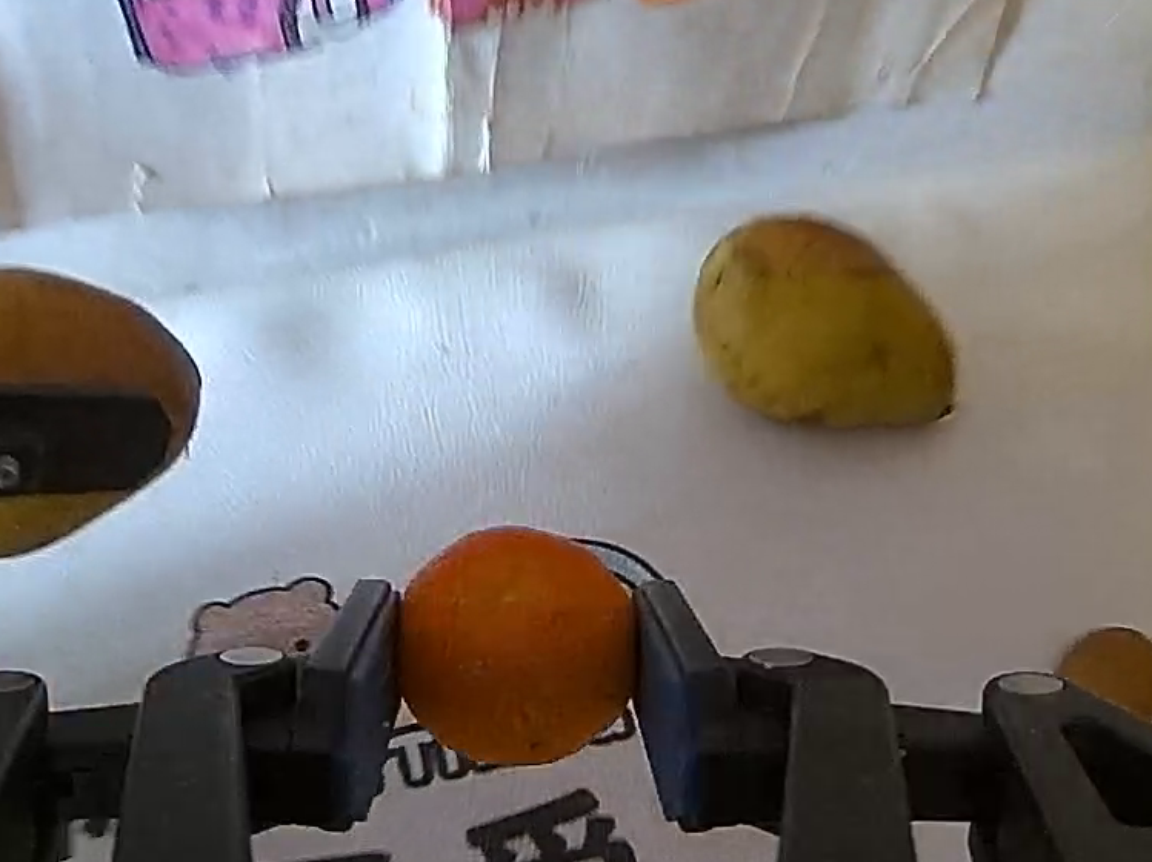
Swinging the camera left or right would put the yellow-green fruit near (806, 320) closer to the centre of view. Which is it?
right
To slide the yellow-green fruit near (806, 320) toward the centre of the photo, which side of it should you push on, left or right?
right
